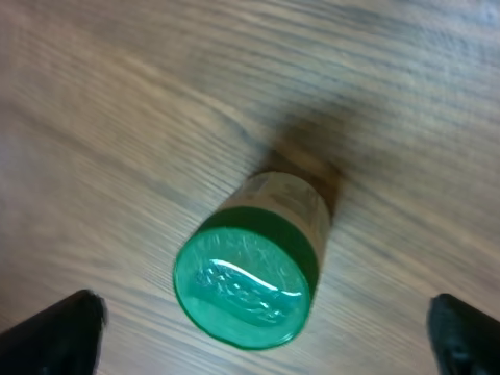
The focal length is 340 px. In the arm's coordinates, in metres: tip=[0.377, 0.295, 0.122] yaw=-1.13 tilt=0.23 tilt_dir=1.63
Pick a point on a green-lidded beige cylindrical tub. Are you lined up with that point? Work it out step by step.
Green-lidded beige cylindrical tub: at (249, 259)
Spot straight below the gripper: (318, 175)
Gap right in the picture ≈ -0.020 m
Gap up in the picture ≈ -0.013 m
Picture right, in the arm's axes = (cos(yaw), sin(yaw)) = (cos(-1.13), sin(-1.13)) = (0.427, -0.904)
Picture up, in the arm's axes = (-sin(yaw), cos(yaw)) = (0.904, 0.427)
Move = gap right × picture right + gap up × picture up = -0.020 × (0.427, -0.904) + (-0.013) × (0.904, 0.427) = (-0.020, 0.013) m
Goal = tip + move = (0.377, 0.295) + (-0.020, 0.013) = (0.357, 0.308) m
Length of the move = √((-0.020)² + 0.013²) = 0.024 m
Lined up (within 0.02 m)? 0.024 ≥ 0.02, so no
